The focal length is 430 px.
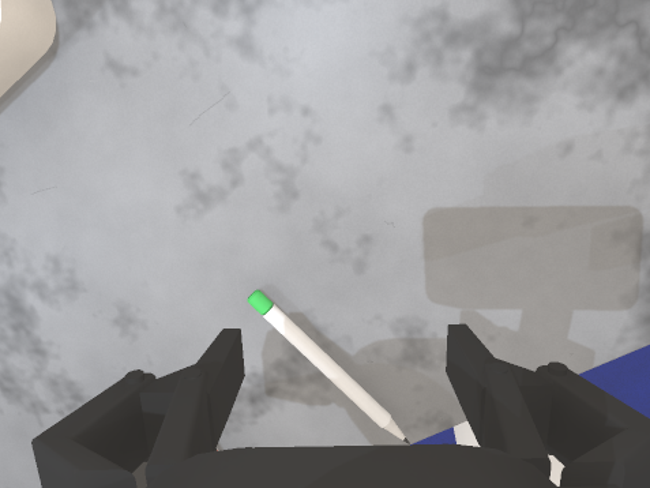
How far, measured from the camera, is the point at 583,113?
163 millimetres

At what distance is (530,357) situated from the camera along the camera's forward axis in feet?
0.64

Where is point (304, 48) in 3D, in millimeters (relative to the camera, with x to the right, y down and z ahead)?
(-8, -77, 171)

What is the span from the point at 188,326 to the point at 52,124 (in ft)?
0.36

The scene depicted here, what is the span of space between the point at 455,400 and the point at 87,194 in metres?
0.20

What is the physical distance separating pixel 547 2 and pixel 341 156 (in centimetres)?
9.4

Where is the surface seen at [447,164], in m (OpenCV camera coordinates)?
(0.051, -0.033, 0.176)

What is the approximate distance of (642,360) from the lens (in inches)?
39.76

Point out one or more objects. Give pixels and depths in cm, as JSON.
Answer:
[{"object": "pen", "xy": [323, 363], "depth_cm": 20.4}]

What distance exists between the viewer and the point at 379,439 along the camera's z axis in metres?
0.22

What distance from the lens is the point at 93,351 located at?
23.0 centimetres

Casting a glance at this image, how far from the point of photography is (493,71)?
0.535 ft

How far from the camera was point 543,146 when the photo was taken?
0.553ft

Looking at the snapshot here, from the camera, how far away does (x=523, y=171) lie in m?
0.17

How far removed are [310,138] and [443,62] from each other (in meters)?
0.06
